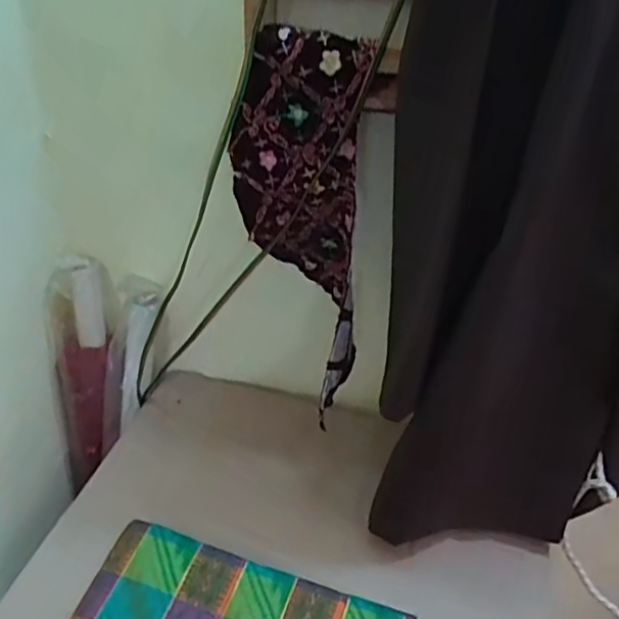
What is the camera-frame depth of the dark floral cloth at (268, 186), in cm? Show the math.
Opposite edges: (351, 38), (325, 409)
True span across the line of sight ≈ 33.0 cm
Span in pixels = √((351 - 325)² + (409 - 38)²) = 372 px
Focal length ≈ 650 px
Distance from the camera = focal length × true span / span in pixels = 650 × 33.0 / 372 = 57.7 cm
